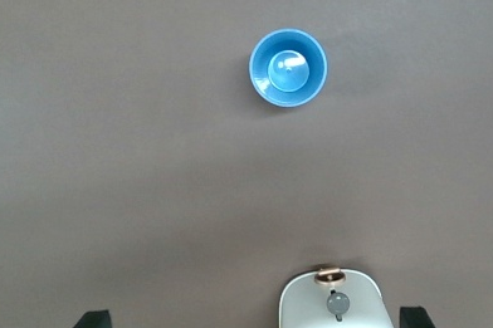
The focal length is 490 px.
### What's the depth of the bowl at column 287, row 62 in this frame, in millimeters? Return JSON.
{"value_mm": 577}

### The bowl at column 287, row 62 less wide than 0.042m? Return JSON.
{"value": false}

